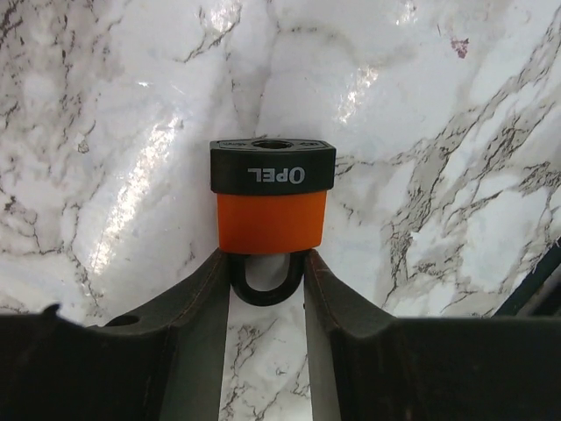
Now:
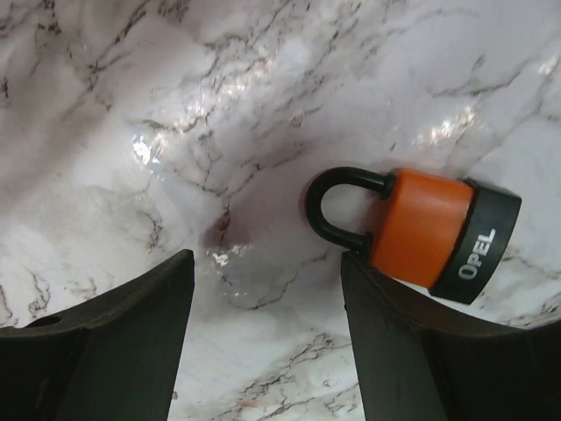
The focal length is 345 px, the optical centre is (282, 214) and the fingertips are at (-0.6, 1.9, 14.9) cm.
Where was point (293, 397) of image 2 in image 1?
[260, 403]
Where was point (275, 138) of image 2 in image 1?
[74, 172]
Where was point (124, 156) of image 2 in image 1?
out of view
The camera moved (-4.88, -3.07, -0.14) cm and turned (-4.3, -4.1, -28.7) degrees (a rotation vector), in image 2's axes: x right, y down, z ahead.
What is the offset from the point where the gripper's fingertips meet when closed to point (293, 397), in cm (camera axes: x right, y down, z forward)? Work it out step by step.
In image 1: (260, 403)
Lens distortion: small
Without the rotation = (260, 403) rotated by (4.3, 4.1, 28.7) degrees = (206, 344)
Shift in x = 206 − 293 = -87 px
Pixels from centre = 206 − 282 = -76 px
Depth = (focal length × move right − pixels from centre × move ahead) ÷ shift = (345 × (-4.88) − (-76) × (-0.14)) ÷ (-87) = (-1683.6 − 10.64) ÷ (-87) = -1694.24 ÷ (-87) = 19.5 cm
Right of the camera = (x − centre x) × depth ÷ focal length = (293 − 282) × 19.5 ÷ 345 = 0.6 cm
Down from the camera = (y − centre y) × depth ÷ focal length = (397 − 214) × 19.5 ÷ 345 = 10.3 cm
Offset = (right, down, depth) − fingertips = (0.6, 10.3, 19.5) − (-0.6, 1.9, 14.9) = (1.2, 8.4, 4.6) cm
Between the fingers? no
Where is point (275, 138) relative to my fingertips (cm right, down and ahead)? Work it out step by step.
In image 1: (74, 172)
Lens distortion: small
Without the rotation = (74, 172) rotated by (4.3, 4.1, 28.7) degrees = (152, 60)
Shift in x = 152 − 275 = -123 px
Pixels from centre = 152 − 282 = -130 px
Depth = (focal length × move right − pixels from centre × move ahead) ÷ shift = (345 × (-4.88) − (-130) × (-0.14)) ÷ (-123) = (-1683.6 − 18.2) ÷ (-123) = -1701.8 ÷ (-123) = 13.8 cm
Right of the camera = (x − centre x) × depth ÷ focal length = (275 − 282) × 13.8 ÷ 345 = -0.3 cm
Down from the camera = (y − centre y) × depth ÷ focal length = (138 − 214) × 13.8 ÷ 345 = -3.0 cm
Offset = (right, down, depth) − fingertips = (-0.3, -3.0, 13.8) − (-0.6, 1.9, 14.9) = (0.3, -4.9, -1.1) cm
Between the fingers? no
